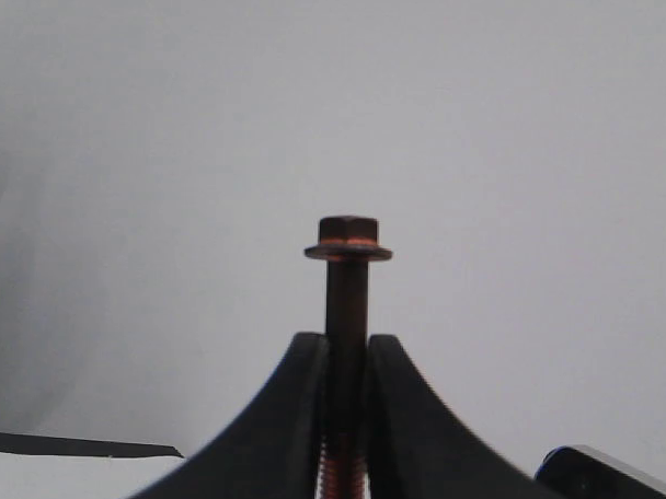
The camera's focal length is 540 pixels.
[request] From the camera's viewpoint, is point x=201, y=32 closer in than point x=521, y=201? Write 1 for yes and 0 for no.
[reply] 0
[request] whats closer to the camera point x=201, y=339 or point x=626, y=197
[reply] point x=626, y=197
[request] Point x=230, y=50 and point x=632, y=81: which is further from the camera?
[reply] point x=230, y=50
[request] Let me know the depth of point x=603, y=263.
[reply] about 63.6 cm
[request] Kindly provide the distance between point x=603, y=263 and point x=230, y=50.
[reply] about 61.9 cm
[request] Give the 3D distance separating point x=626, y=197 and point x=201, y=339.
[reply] about 63.2 cm
